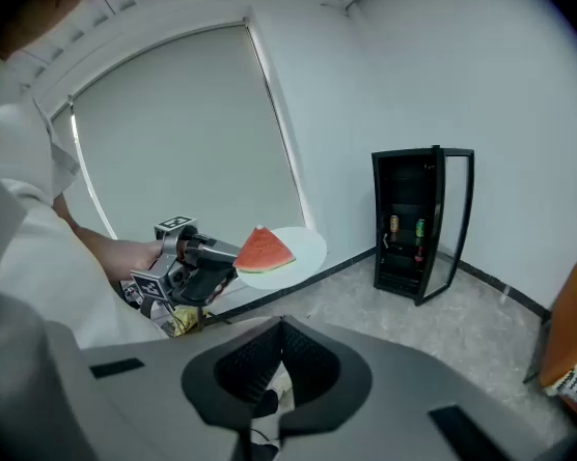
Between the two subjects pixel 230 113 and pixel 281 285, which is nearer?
pixel 281 285

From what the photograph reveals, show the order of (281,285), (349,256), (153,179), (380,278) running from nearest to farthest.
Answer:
(281,285), (153,179), (380,278), (349,256)

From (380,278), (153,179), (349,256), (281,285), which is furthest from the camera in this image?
(349,256)

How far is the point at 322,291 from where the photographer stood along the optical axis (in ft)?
4.465

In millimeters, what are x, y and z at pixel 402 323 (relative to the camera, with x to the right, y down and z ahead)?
(803, 641, 846)

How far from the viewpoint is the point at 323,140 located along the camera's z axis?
3.671ft

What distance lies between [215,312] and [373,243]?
1761mm

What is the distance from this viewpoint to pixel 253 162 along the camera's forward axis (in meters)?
1.173

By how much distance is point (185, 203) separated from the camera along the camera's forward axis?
1.079 m

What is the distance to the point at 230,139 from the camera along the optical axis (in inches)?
42.18

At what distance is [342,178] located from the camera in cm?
125.6

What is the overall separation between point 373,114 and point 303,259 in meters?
1.618

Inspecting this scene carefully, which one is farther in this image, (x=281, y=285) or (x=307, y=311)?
(x=307, y=311)

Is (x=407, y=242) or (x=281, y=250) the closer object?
(x=281, y=250)

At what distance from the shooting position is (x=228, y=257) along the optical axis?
23.9cm

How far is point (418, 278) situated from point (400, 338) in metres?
0.472

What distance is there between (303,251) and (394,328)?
1123mm

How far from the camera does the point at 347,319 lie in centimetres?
102.7

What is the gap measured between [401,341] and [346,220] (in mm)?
1050

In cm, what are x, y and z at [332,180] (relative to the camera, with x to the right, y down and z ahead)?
(35.8, -41.0, 123.7)

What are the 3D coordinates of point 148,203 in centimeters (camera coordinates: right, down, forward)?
(-107.4, -22.8, 97.5)

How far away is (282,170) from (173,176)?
2.795 ft

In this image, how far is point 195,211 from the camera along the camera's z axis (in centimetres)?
112.2
